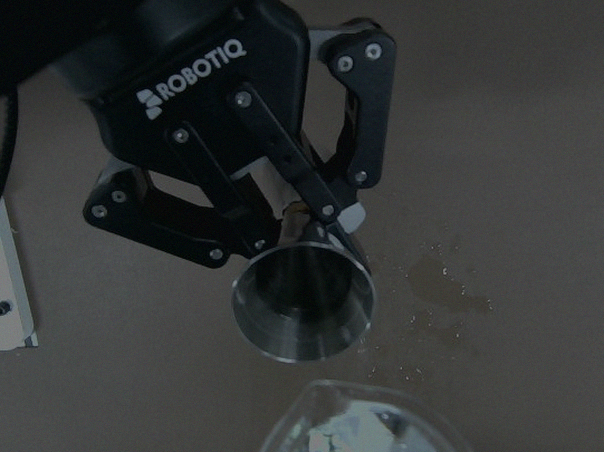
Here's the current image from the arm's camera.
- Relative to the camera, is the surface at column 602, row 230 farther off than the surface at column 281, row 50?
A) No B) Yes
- B)
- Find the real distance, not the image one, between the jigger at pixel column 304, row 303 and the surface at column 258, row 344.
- 1 inch.
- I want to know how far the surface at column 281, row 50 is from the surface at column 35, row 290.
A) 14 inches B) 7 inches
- A)
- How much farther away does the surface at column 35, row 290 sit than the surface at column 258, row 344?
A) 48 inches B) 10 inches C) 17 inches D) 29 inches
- B)
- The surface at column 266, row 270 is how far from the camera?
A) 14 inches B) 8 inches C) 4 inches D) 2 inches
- B)
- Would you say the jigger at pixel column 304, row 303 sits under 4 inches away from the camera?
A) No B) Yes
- A)
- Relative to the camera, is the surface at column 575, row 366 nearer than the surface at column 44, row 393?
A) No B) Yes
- B)
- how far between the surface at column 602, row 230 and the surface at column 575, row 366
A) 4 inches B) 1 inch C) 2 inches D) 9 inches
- A)
